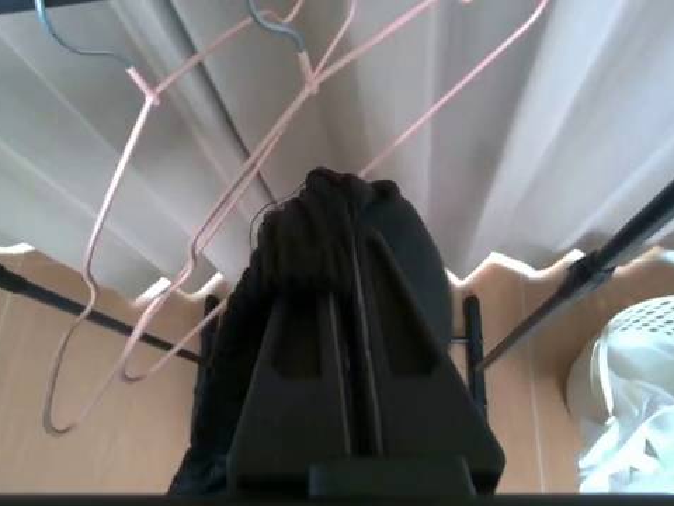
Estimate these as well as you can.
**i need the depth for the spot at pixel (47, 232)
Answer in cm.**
105.6 cm

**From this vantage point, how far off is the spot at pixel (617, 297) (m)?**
1.261 m

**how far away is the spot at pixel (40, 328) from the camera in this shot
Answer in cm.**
146.3 cm

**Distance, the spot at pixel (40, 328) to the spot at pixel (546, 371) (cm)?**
156.3 cm

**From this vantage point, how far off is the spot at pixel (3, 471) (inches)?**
49.9 in

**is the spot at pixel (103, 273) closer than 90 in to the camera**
yep

